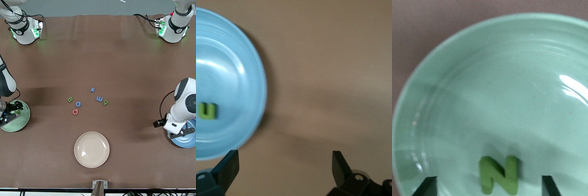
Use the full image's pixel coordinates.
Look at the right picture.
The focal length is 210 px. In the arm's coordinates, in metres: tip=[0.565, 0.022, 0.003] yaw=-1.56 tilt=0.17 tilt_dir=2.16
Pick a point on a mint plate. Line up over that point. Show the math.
Mint plate: pixel (436, 84)
Spot straight below the gripper: (489, 182)
Gap right in the image ≈ -0.034 m
Gap up in the image ≈ 0.078 m
Image right, in the arm's axes = (cos(yaw), sin(yaw)) = (cos(-1.56), sin(-1.56)) = (0.011, -1.000)
Image up, in the arm's axes = (-sin(yaw), cos(yaw)) = (1.000, 0.011)
Move = gap right · image right + gap up · image up = -0.034 · (0.011, -1.000) + 0.078 · (1.000, 0.011) = (0.078, 0.035) m
Target = tip + move = (0.565, 0.022) + (0.078, 0.035) = (0.643, 0.057) m
Length of the move = √(0.078² + 0.035²) = 0.085 m
Lined up before the move (within 0.02 m)? 0.085 ≥ 0.02, so no
